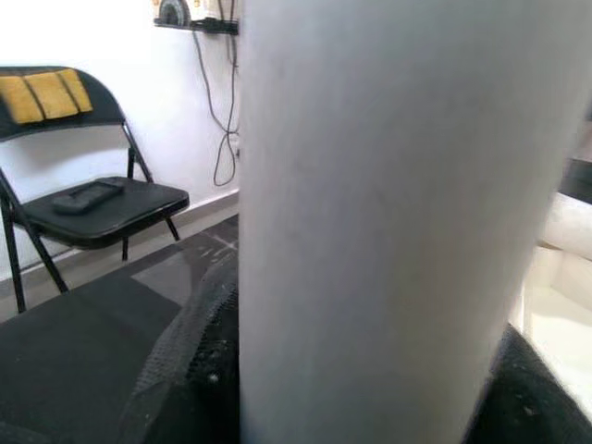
the black folding chair seen at column 92, row 204 camera distance	99 cm
the spot at pixel column 136, row 154 depth from viewpoint	122 cm
viewer distance to the spot at pixel column 80, row 93	103 cm
sensor-to-spot at pixel column 372, row 171 distance	4 cm
the spot at pixel column 530, row 352 distance to camera	7 cm
distance camera to the spot at pixel column 389, row 25	4 cm
the spot at pixel column 444, row 80 z-depth	4 cm
straight-line distance the black folding chair seen at column 92, row 204 to the spot at pixel column 80, row 93	32 cm
